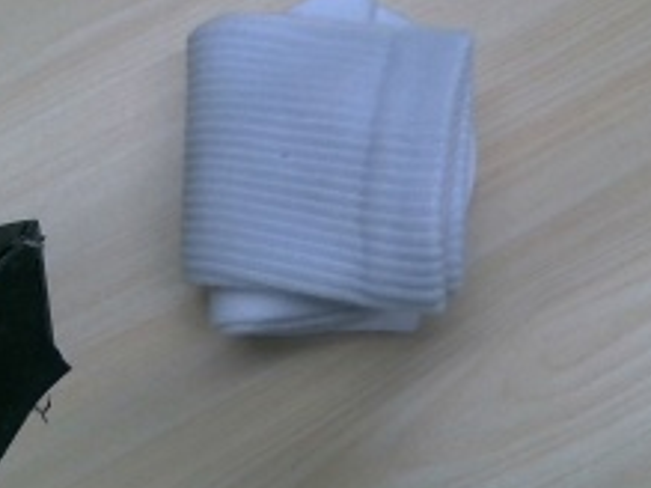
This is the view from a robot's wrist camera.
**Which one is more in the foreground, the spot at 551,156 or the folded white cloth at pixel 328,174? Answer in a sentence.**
Checking the spot at 551,156 against the folded white cloth at pixel 328,174, the one with less depth is the folded white cloth at pixel 328,174.

